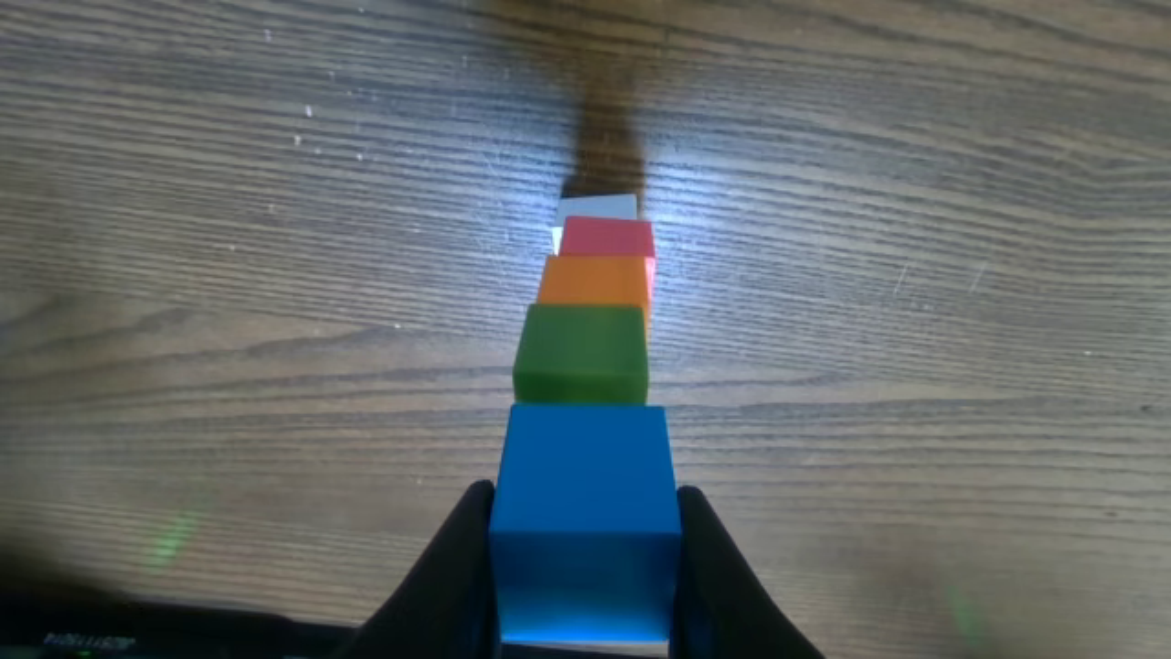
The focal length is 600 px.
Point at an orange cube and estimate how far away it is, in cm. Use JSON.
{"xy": [588, 280], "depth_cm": 13.8}
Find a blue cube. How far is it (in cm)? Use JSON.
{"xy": [582, 529], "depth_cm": 7.7}
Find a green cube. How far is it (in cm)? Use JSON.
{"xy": [582, 341], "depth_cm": 12.1}
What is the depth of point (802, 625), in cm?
32.0
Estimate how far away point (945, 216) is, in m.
0.20
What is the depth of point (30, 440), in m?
0.28
